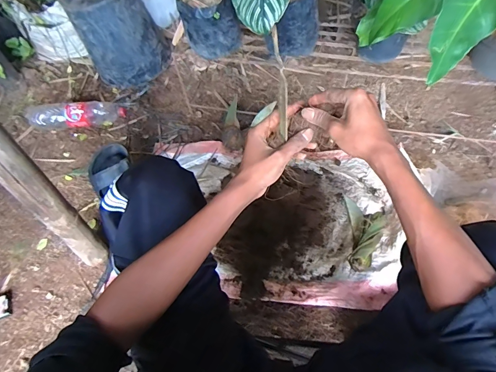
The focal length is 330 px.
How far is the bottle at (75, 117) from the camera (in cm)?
123.4
